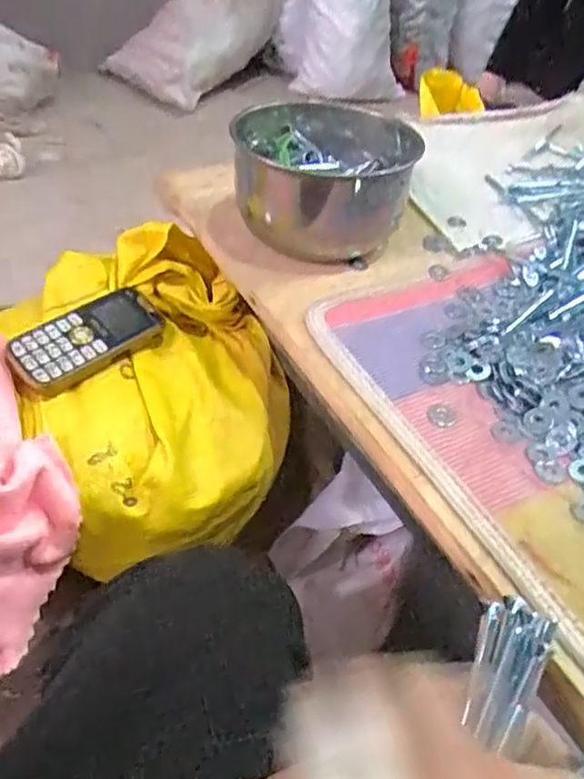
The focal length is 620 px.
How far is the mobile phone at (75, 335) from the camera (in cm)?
51.5
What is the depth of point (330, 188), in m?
0.536
